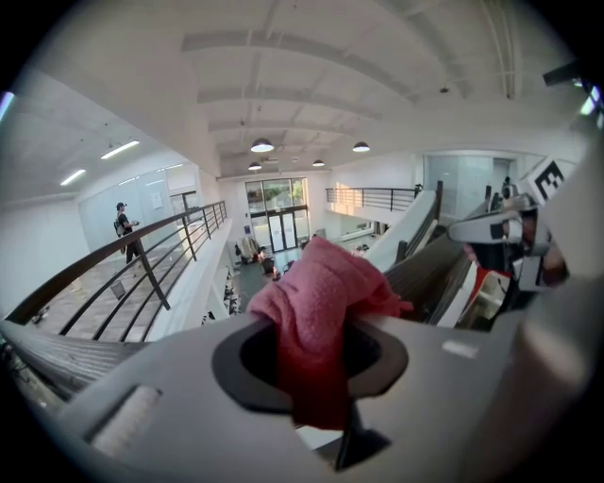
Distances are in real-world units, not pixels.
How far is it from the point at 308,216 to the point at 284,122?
17.845 feet

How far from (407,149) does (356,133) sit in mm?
2369

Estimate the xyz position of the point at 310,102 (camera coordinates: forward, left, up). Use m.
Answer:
(2.946, -0.201, 3.506)

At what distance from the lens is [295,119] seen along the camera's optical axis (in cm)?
394.7

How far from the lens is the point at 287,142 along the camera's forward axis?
224.38 inches

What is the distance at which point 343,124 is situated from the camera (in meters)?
4.44

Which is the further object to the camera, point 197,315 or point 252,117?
point 252,117

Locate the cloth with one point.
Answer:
(321, 303)

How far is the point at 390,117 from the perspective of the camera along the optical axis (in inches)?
133.38

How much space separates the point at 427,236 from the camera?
3.09 m

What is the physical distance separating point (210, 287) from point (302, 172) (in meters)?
6.65

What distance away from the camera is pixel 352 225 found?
10.03 metres

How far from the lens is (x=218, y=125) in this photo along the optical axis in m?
3.32

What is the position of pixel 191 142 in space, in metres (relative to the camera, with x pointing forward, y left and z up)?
(2.260, 2.422, 1.977)

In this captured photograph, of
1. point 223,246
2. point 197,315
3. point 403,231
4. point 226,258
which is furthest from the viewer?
point 226,258

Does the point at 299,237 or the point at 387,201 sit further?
the point at 299,237

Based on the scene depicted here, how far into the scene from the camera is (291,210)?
26.728 ft

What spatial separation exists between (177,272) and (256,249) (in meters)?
5.72
